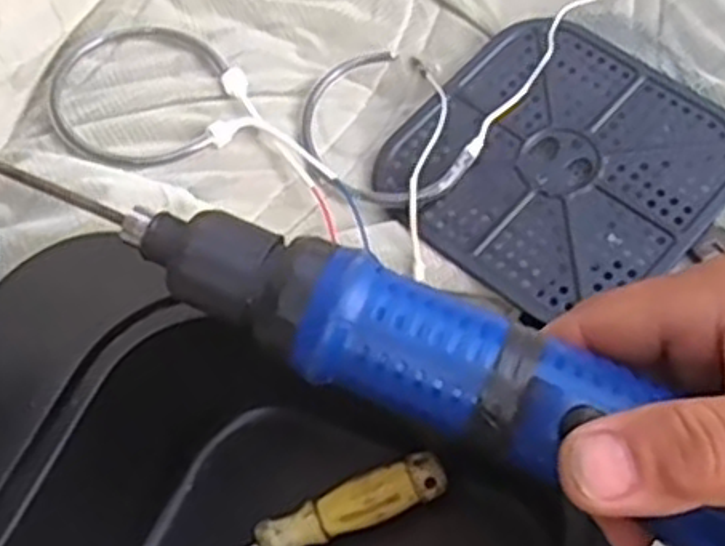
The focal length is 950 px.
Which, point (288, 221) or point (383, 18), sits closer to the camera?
point (288, 221)

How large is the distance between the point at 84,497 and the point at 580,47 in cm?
47.4

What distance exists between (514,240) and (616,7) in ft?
0.73

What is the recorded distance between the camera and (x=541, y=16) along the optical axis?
2.403 ft

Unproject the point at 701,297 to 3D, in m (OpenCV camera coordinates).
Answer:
(0.099, 0.007, 0.273)

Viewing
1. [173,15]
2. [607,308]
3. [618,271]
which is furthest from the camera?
[173,15]

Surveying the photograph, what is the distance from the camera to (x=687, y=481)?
237 mm

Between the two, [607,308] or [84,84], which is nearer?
[607,308]

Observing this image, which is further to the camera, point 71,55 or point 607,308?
point 71,55

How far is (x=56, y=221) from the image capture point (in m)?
0.61

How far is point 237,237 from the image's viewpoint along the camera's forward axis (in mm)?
288

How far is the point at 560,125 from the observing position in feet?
2.25

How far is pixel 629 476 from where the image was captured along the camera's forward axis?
0.24 meters

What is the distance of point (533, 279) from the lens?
637mm

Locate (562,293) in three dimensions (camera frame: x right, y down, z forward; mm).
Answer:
(134, 14, 629)

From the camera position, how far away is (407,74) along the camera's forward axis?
725 millimetres

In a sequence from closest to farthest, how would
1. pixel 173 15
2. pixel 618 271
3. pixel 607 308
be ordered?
pixel 607 308, pixel 618 271, pixel 173 15

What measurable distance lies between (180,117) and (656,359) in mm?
453

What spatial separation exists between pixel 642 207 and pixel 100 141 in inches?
14.72

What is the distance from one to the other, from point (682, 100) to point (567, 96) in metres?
0.08

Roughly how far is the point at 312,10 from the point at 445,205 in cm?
19.3

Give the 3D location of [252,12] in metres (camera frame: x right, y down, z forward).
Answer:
(-0.085, -0.200, 0.725)

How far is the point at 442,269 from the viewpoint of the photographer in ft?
2.12
